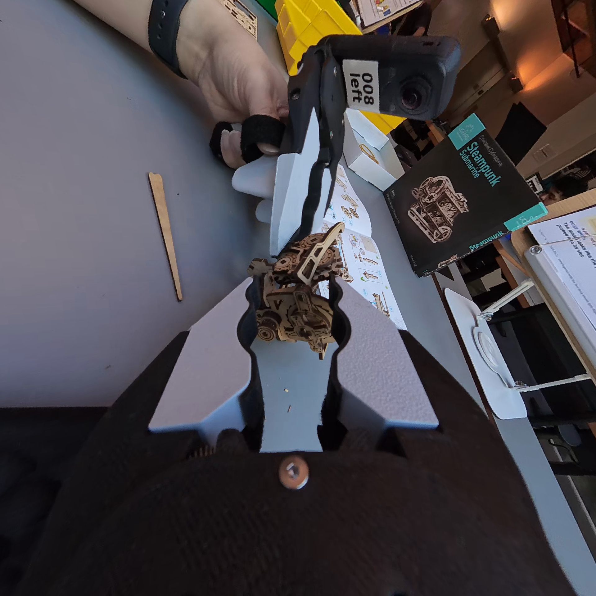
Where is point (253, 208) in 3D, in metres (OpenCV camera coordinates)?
(-0.043, -0.087, 0.242)

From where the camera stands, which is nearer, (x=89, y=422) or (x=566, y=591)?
(x=566, y=591)

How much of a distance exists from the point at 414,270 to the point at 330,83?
0.314 meters

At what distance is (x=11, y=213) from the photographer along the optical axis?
0.127 meters

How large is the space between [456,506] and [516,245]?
0.476 metres

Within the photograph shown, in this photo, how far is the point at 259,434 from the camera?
0.506 feet

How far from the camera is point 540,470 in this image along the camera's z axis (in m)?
0.384

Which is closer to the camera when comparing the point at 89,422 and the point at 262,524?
the point at 262,524

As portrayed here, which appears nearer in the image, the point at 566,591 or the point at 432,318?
the point at 566,591

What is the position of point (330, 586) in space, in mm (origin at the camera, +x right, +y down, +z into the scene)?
(5, 43, 38)

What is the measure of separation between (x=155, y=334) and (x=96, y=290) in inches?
1.49

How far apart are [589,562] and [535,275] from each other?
409mm

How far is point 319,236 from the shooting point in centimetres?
16.3

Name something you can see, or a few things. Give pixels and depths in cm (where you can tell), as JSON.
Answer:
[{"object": "model", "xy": [290, 309], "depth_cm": 14.7}, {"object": "small white box", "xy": [371, 151]}, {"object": "loose wooden stick", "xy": [164, 235], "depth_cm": 17.0}, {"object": "page stand", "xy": [564, 258], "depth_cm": 34.3}, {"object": "black product box", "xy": [461, 200], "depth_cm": 37.4}]

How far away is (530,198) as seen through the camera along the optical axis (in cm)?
30.8

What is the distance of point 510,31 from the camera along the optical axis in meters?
4.611

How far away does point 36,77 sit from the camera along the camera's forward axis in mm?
166

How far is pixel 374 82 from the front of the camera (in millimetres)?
189
